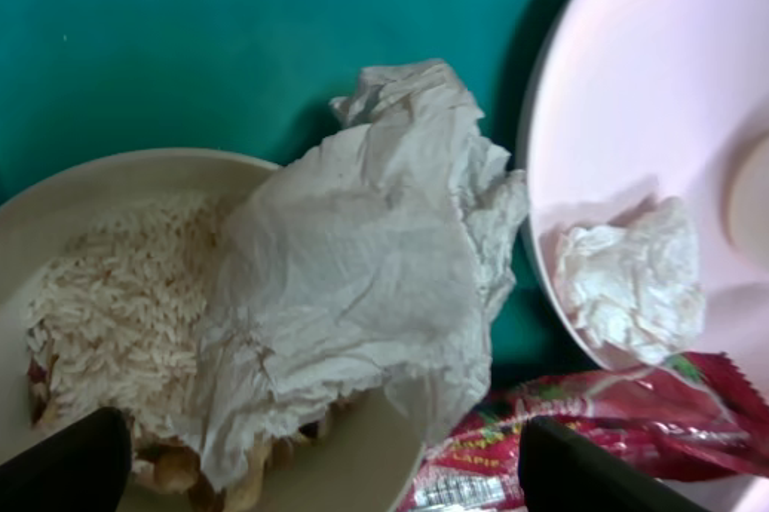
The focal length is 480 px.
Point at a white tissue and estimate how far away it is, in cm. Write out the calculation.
Pixel: (630, 294)
Endpoints: (615, 227), (656, 362)
Span in pixels = sqrt((656 - 615)^2 + (362 - 227)^2) = 141 px
True span: about 4.9 cm
Distance from the camera = focal length * true span / span in pixels = 480 * 4.9 / 141 = 16.7 cm
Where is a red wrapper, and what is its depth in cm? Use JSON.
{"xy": [679, 417], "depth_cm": 15.3}
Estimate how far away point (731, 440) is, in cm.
15.1
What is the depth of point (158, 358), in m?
0.13
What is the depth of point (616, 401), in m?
0.15
